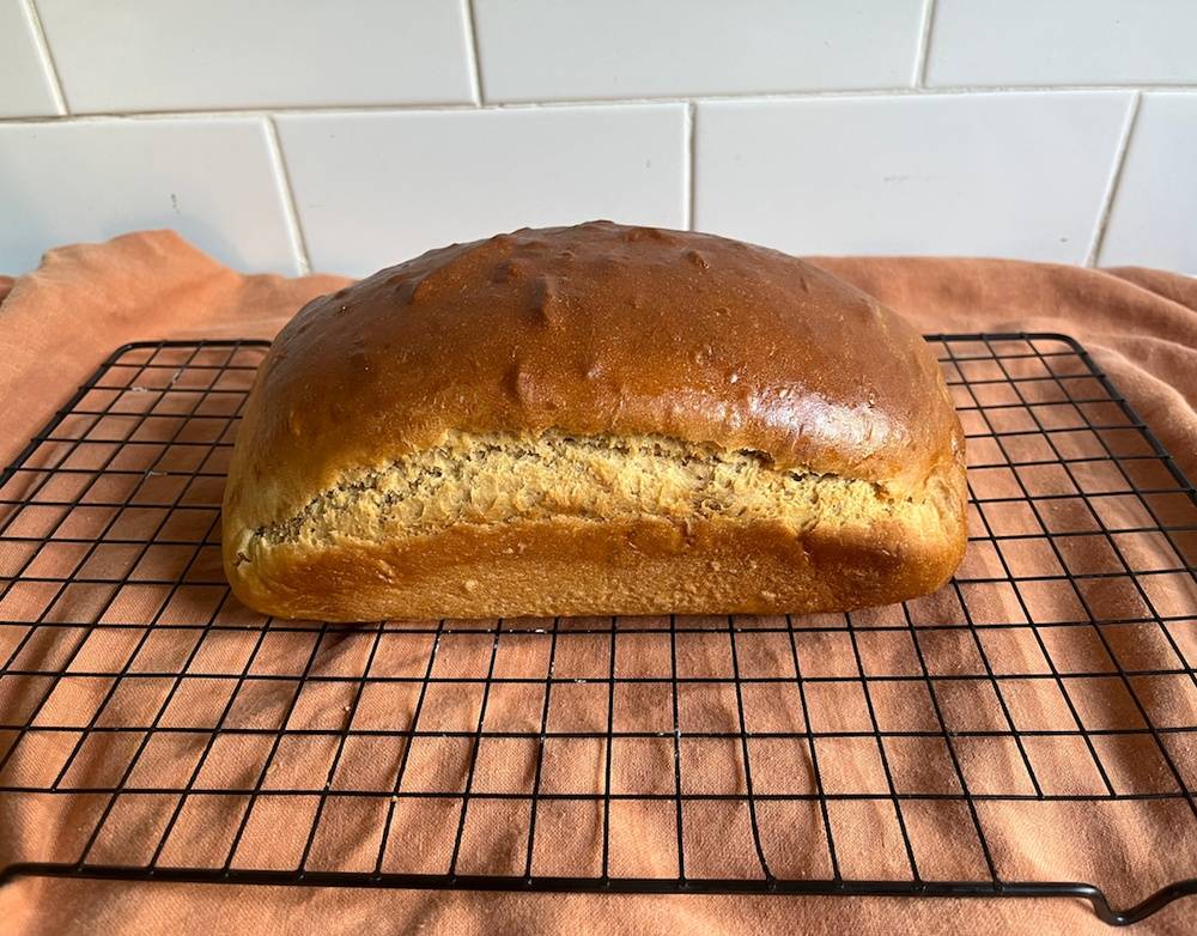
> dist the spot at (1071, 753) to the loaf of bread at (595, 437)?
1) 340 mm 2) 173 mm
2
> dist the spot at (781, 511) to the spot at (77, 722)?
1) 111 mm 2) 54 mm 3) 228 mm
3
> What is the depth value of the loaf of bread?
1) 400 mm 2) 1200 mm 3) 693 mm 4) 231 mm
1
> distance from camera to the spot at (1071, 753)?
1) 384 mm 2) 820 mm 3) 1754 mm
1
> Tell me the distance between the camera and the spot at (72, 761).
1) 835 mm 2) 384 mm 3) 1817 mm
2
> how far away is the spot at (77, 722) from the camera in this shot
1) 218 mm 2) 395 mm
2
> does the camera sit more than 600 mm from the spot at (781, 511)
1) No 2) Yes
1
